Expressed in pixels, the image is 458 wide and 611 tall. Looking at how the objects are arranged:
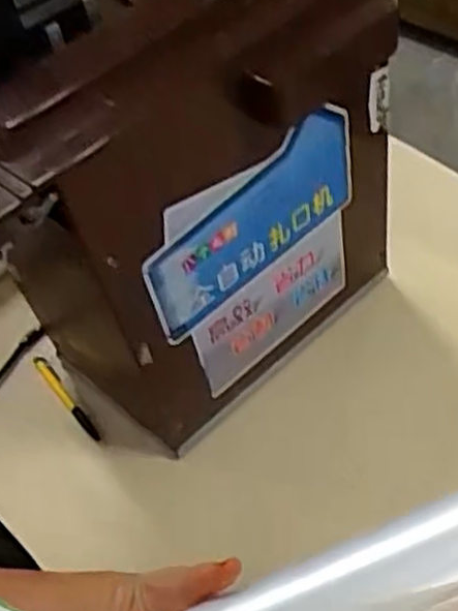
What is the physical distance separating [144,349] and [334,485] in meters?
0.249

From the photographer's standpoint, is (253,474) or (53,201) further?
(253,474)

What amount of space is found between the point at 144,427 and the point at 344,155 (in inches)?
12.82

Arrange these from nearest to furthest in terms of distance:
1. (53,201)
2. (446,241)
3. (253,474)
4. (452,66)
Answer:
1. (53,201)
2. (253,474)
3. (446,241)
4. (452,66)

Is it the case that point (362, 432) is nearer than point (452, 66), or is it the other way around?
point (362, 432)

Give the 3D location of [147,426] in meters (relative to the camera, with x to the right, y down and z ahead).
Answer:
(-0.082, 0.124, 0.792)

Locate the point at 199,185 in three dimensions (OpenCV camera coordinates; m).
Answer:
(-0.019, -0.085, 0.620)

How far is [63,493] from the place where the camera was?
777 millimetres

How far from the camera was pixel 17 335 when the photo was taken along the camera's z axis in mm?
905

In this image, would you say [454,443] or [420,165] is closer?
[454,443]

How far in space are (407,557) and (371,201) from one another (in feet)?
1.471

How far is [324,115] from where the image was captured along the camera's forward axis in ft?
2.170

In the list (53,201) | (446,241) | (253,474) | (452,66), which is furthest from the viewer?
(452,66)

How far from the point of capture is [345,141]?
71.5 centimetres

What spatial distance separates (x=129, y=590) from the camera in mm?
526

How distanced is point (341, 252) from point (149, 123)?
0.897ft

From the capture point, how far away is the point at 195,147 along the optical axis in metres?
0.607

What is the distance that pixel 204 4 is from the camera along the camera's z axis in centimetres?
62.9

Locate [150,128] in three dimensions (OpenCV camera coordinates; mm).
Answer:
(-51, -118, 596)

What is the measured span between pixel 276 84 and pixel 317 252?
8.03 inches

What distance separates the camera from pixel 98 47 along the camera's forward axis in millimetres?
633

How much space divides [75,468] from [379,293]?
378mm

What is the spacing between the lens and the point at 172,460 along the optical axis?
0.776m
